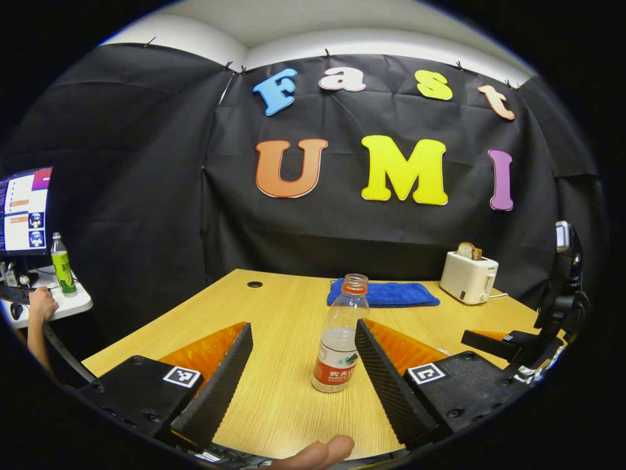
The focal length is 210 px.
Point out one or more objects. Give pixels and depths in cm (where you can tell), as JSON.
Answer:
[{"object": "clear water bottle", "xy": [340, 333]}, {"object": "green bottle", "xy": [61, 264]}, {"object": "wooden table", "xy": [281, 307], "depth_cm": 50.3}, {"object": "monitor", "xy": [20, 212]}]

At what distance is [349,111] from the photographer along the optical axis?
27.79 inches

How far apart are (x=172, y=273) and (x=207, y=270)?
0.549ft

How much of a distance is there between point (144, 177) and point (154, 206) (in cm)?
13.7

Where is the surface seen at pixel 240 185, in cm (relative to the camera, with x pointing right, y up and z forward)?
(-28.9, 22.7, 78.6)

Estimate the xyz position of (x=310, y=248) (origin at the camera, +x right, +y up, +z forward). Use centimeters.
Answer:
(-1.1, -5.6, 76.7)

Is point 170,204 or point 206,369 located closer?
point 206,369

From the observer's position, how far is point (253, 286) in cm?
62.3

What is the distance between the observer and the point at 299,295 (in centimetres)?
59.1

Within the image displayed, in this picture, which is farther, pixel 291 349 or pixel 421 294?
pixel 421 294

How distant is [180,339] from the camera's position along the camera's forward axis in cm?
29.0

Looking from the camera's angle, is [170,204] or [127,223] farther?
[170,204]

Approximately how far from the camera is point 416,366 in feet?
0.254

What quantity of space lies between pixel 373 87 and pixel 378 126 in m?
0.270

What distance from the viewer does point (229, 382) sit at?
0.258ft

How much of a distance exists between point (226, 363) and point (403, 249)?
28.41 inches

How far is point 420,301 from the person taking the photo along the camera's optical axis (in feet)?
1.694

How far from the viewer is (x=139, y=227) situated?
1.833ft
